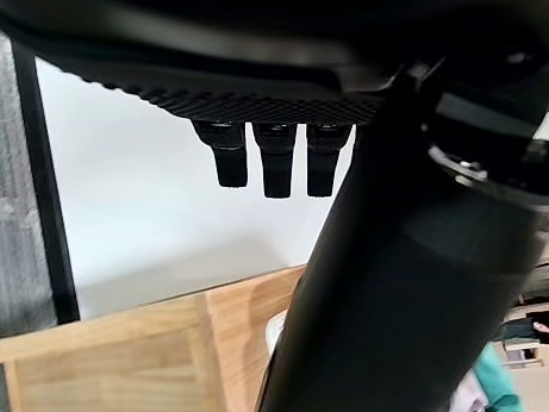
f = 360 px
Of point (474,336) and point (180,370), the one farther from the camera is point (180,370).
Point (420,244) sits 0.059 metres from the camera.
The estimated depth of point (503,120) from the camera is 0.059 metres.
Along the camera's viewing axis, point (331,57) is 0.056 metres out.
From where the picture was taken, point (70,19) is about 0.052 metres away.
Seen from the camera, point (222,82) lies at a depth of 0.064 metres.
